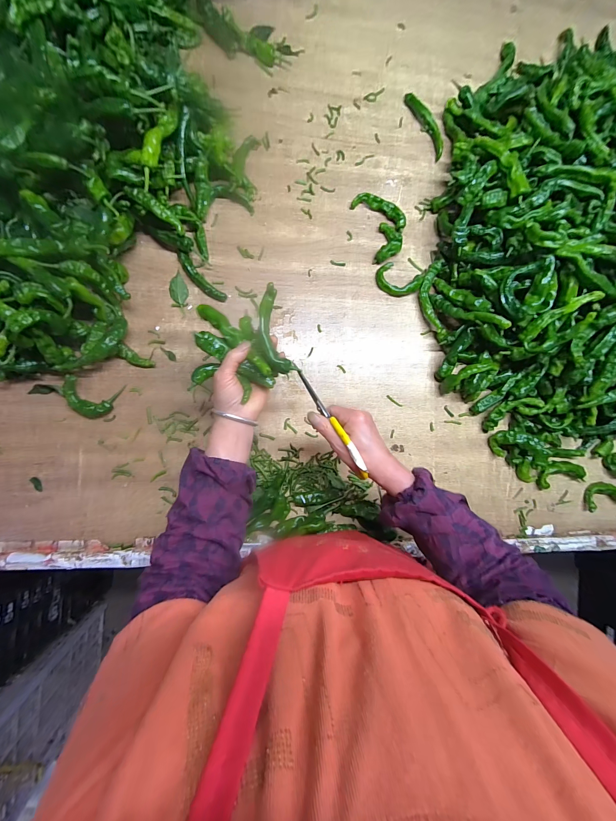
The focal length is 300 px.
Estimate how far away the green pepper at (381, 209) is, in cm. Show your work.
Opposite edges: (352, 200), (406, 224)
Actual size ≈ 11.0 cm
Size in pixels = √((406 − 352)² + (224 − 200)²) = 59 px
Distance from the camera = focal length × actual size ÷ size in pixels = 300 × 11.0 ÷ 59 = 55.9 cm
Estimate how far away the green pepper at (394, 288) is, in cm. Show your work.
Opposite edges: (375, 275), (420, 286)
Actual size ≈ 8.9 cm
Size in pixels = √((420 − 375)² + (286 − 275)²) = 46 px
Distance from the camera = focal length × actual size ÷ size in pixels = 300 × 8.9 ÷ 46 = 58.0 cm
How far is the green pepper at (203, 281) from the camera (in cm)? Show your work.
Opposite edges: (177, 253), (223, 302)
Actual size ≈ 11.7 cm
Size in pixels = √((223 − 177)² + (302 − 253)²) = 67 px
Distance from the camera = focal length × actual size ÷ size in pixels = 300 × 11.7 ÷ 67 = 52.4 cm
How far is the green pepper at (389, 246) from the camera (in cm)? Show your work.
Opposite edges: (385, 222), (378, 265)
Actual size ≈ 8.1 cm
Size in pixels = √((385 − 378)² + (265 − 222)²) = 44 px
Distance from the camera = focal length × actual size ÷ size in pixels = 300 × 8.1 ÷ 44 = 55.2 cm
